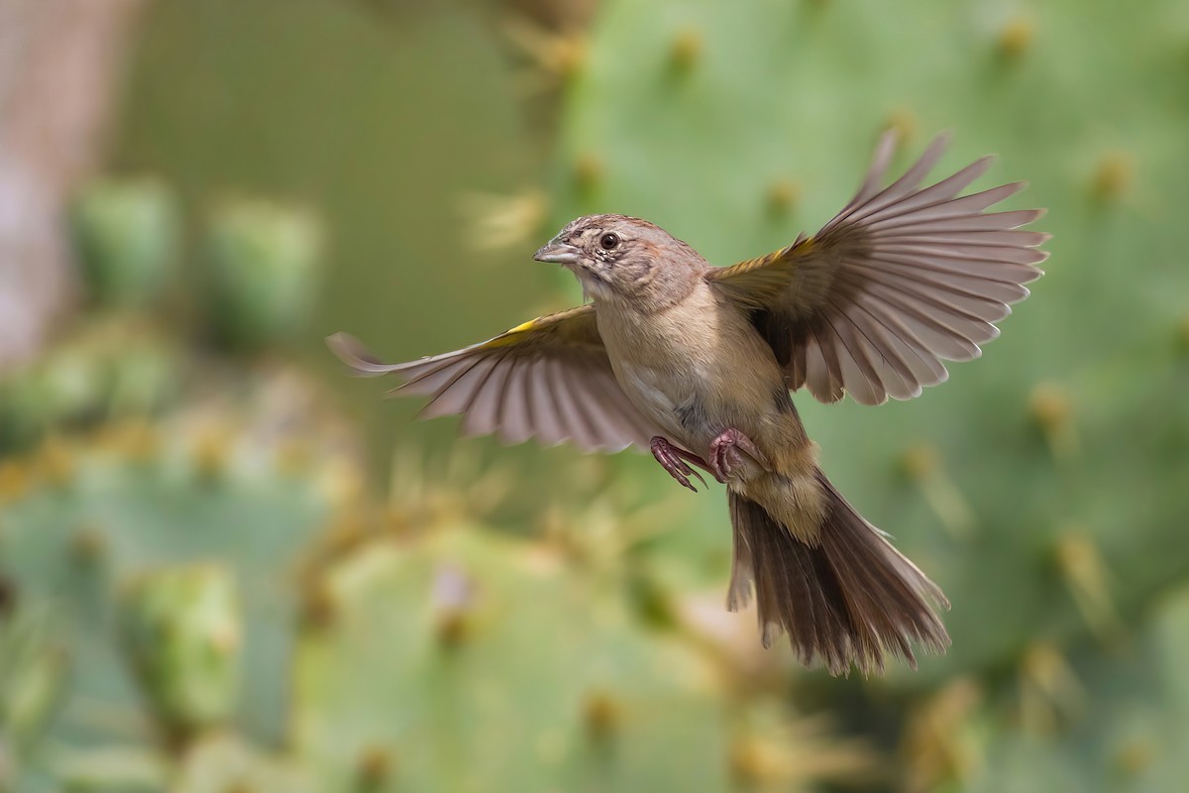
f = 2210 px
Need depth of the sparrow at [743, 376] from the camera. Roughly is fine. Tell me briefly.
Somewhere near 53 centimeters.
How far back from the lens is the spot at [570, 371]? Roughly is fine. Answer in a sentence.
That's 62 centimeters.
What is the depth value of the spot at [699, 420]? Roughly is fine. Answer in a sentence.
That's 53 centimeters.
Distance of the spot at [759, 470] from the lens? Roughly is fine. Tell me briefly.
Roughly 55 centimeters from the viewpoint.
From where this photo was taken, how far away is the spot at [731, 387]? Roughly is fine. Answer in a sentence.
Its depth is about 53 centimeters.
